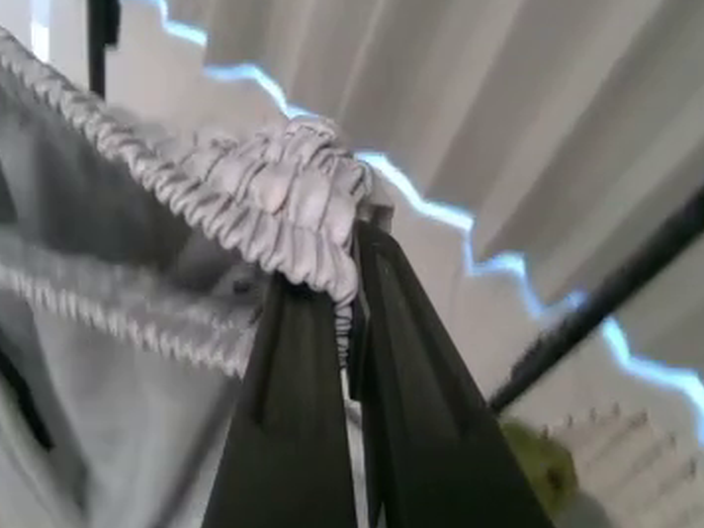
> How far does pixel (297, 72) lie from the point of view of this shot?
It's about 1.567 m away.
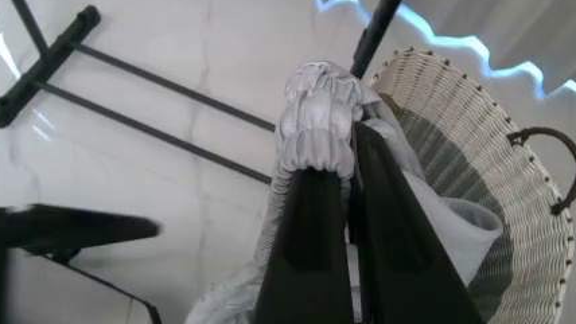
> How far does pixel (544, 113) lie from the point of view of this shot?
It's about 1.365 m away.
